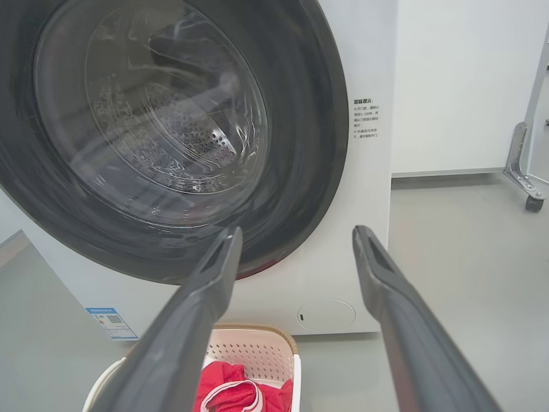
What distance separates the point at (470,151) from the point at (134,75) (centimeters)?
100.8 cm
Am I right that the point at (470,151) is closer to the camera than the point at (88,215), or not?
no
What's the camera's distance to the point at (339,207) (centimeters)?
40.5 cm
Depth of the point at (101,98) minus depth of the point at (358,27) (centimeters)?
12.7 cm
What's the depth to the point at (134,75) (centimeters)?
40.4 cm
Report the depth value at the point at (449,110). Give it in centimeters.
86.7 cm
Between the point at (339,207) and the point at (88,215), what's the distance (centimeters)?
38.0 cm
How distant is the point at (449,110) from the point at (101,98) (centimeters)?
92.7 cm
